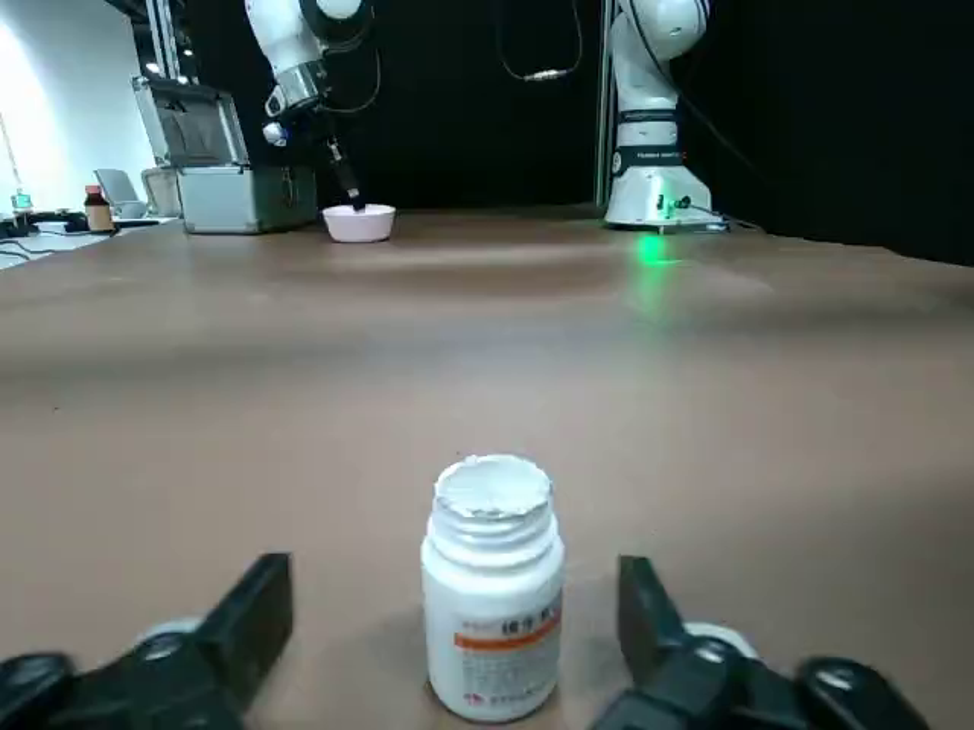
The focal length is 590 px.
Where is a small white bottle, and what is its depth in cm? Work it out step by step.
Pixel: (492, 546)
Opposite edges: (423, 588), (560, 588)
Apparent span = 560 - 423 = 137 px
True span ≈ 3.1 cm
Distance from the camera = focal length × true span / apparent span = 590 × 3.1 / 137 = 13.4 cm
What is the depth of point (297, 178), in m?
1.20
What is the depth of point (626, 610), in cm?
12.8
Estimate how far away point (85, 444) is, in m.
0.28
